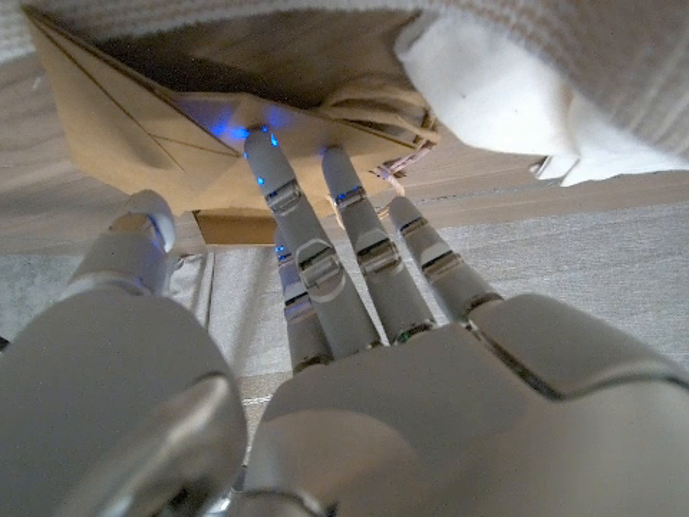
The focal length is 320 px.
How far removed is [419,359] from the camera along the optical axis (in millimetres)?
72

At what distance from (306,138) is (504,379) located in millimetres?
102

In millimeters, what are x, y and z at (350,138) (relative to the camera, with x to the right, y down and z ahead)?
(2, -44, 131)

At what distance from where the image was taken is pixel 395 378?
0.070m

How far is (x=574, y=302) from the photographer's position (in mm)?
525

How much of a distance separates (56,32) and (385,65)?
0.093 m

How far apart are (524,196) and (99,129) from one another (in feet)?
1.241

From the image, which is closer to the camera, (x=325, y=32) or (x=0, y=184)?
(x=325, y=32)

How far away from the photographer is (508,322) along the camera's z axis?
7.3cm

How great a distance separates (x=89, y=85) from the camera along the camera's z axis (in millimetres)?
86

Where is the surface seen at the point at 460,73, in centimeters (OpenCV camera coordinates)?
(3.6, -5.3, 10.4)

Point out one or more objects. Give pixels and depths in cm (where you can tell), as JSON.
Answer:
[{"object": "paper bag", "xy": [158, 106], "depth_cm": 9.6}, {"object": "cloth", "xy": [587, 86]}]

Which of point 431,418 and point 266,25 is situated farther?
point 266,25

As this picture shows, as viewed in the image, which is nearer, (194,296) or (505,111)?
(505,111)

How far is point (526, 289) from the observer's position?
54.9cm

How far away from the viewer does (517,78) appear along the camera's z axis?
0.109m

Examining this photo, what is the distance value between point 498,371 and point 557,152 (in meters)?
0.115

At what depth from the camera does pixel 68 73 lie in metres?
0.084
